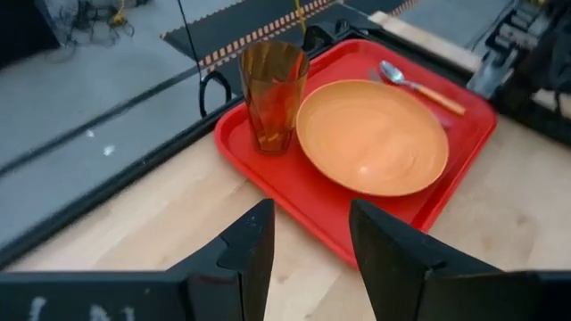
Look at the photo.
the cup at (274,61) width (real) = 7.3 centimeters
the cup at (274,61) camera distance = 39.8 centimeters
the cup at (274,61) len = 16.5 centimeters
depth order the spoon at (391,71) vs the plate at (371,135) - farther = The spoon
